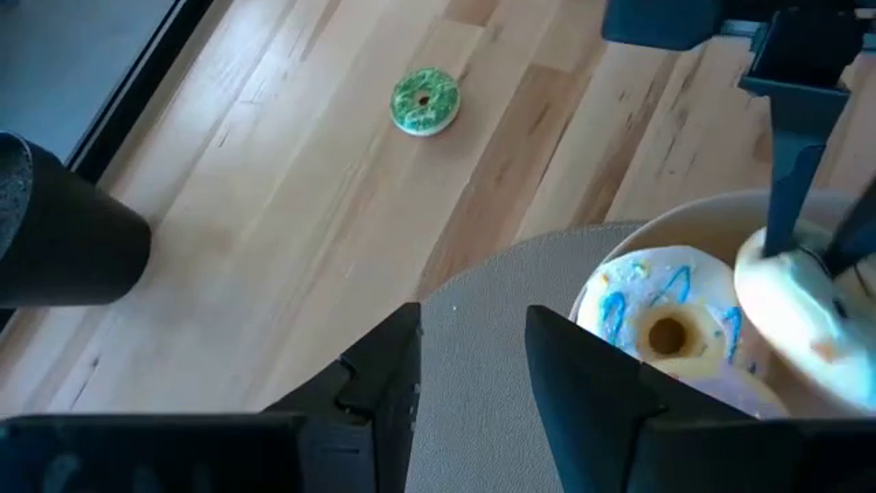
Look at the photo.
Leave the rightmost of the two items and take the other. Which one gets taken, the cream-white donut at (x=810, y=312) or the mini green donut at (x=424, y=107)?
The mini green donut.
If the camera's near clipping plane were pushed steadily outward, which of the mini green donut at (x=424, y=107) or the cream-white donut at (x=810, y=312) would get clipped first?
The cream-white donut.
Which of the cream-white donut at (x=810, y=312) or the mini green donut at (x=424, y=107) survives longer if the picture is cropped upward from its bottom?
The mini green donut.
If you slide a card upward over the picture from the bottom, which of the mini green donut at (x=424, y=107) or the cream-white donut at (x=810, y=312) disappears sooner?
The cream-white donut.
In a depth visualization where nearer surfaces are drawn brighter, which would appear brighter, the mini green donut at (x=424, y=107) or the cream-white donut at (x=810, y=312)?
The cream-white donut.
